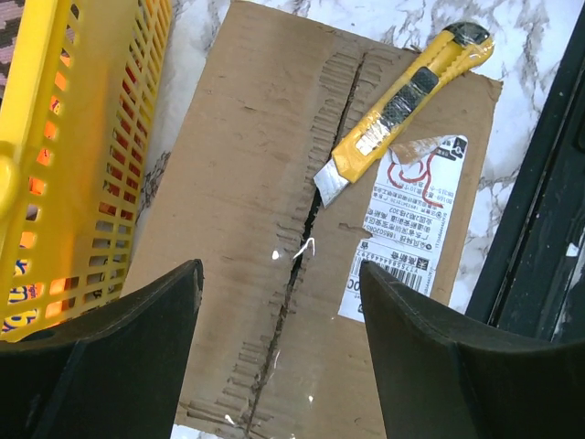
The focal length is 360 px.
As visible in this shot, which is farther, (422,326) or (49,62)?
(49,62)

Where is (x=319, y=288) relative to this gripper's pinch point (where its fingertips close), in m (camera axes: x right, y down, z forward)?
(0.021, 0.019, 0.060)

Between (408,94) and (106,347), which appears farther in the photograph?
(408,94)

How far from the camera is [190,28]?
0.43 metres

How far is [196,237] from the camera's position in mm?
209

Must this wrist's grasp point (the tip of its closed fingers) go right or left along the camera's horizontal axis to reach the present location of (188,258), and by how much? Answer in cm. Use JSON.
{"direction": "left", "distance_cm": 5.5}

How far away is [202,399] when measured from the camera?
0.641ft

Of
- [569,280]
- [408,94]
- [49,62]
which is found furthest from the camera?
[569,280]

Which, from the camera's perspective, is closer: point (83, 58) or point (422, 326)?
point (422, 326)

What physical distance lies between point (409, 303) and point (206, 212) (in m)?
0.14

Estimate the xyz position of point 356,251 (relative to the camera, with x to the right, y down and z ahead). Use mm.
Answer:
(37, 17, 213)

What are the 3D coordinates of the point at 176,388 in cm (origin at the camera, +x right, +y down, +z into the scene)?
(-3.9, 5.5, 11.9)

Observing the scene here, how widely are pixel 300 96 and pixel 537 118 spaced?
362 mm

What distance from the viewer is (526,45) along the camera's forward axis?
441 millimetres

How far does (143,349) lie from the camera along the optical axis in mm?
94

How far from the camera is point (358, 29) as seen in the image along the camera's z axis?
0.43 meters

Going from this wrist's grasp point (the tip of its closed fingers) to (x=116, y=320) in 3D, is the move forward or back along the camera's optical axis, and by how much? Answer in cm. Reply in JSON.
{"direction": "back", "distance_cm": 6.4}

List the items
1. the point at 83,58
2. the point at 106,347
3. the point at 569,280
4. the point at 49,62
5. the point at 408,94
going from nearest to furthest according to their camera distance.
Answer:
1. the point at 106,347
2. the point at 49,62
3. the point at 408,94
4. the point at 83,58
5. the point at 569,280

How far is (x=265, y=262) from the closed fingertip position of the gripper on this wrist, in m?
0.06

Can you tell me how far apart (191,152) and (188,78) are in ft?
0.81

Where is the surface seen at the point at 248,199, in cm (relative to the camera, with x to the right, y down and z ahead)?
(-2.8, -1.4, 21.3)

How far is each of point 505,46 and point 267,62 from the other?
373 millimetres

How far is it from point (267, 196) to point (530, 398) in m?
0.18

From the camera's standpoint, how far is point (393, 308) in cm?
10.1

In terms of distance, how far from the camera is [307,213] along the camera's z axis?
21.4cm

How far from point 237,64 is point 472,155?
0.519 feet

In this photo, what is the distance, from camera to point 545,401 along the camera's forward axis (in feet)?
0.15
